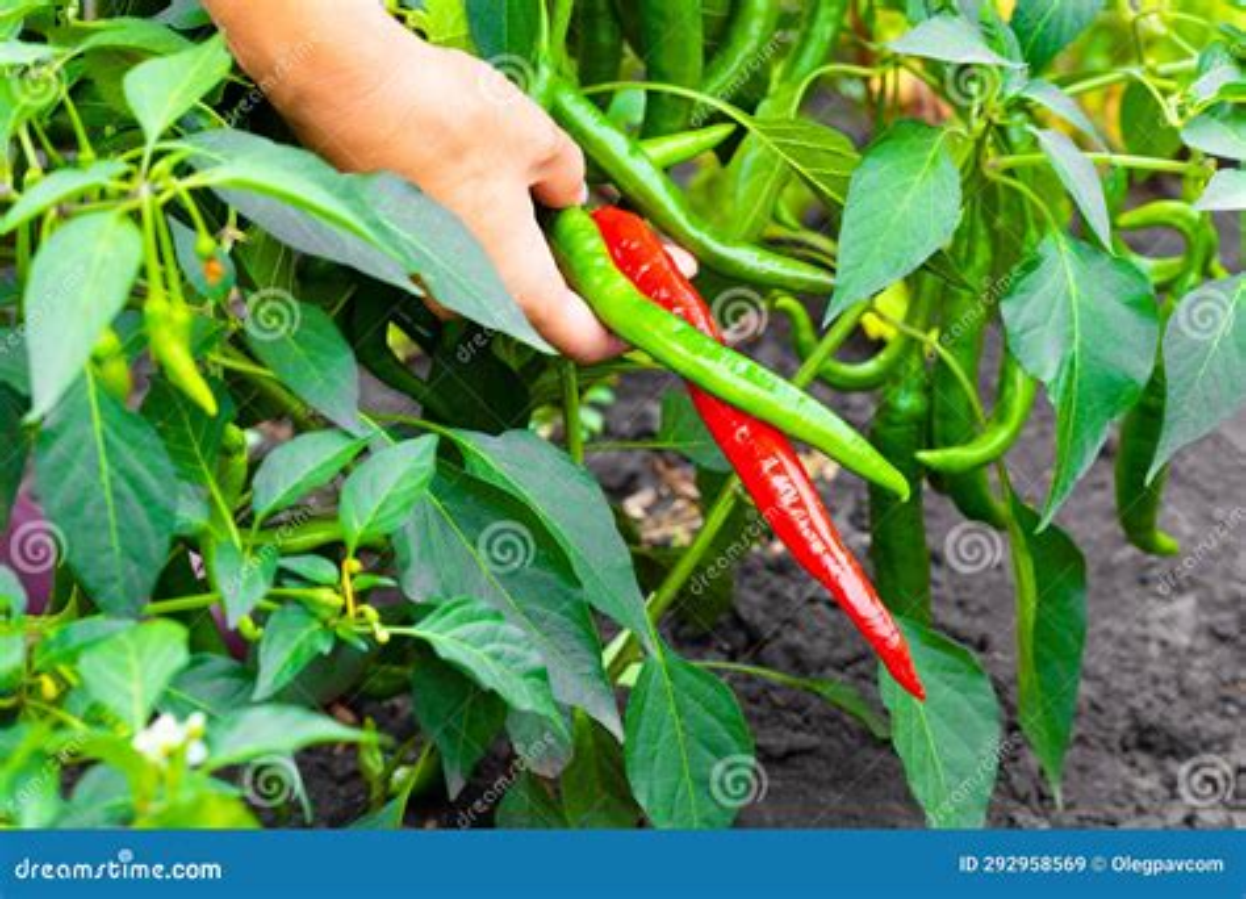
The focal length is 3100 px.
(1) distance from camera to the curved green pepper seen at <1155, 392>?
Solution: 48.2 in
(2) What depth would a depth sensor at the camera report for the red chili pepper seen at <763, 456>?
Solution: 42.4 in
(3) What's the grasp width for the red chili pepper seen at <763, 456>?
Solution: 0.8 in
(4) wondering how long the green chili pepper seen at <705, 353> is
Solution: 5.9 in
